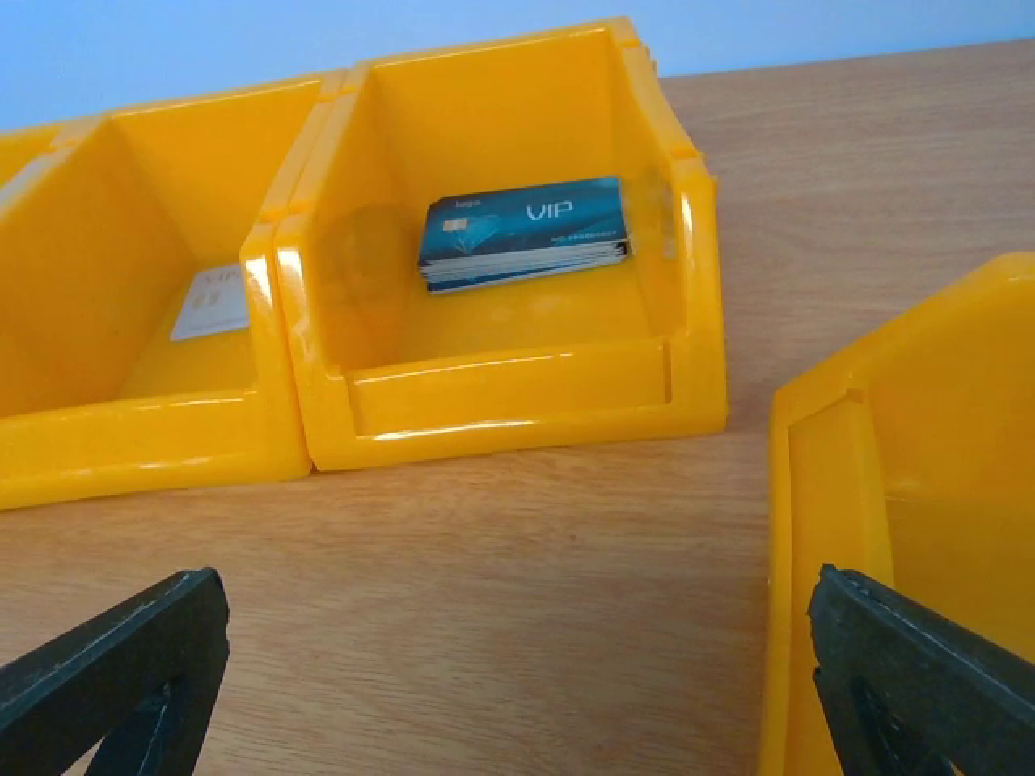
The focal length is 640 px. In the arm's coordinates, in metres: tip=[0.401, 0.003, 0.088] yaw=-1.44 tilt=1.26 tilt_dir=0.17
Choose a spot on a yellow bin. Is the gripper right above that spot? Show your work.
Yellow bin: at (599, 354)
Going straight down, the gripper lands at: (564, 759)
Gap right in the image ≈ 0.019 m
Gap up in the image ≈ 0.086 m
Image right, in the arm's axes = (cos(yaw), sin(yaw)) = (cos(-1.44), sin(-1.44)) = (0.130, -0.991)
Image up, in the arm's axes = (-sin(yaw), cos(yaw)) = (0.991, 0.130)
Move = gap right * image right + gap up * image up = 0.019 * (0.130, -0.991) + 0.086 * (0.991, 0.130) = (0.088, -0.008) m
Target = tip + move = (0.401, 0.003) + (0.088, -0.008) = (0.489, -0.005) m
Length of the move = sqrt(0.088^2 + (-0.008)^2) = 0.088 m
Lined up (within 0.02 m)? 0.088 >= 0.02, so no
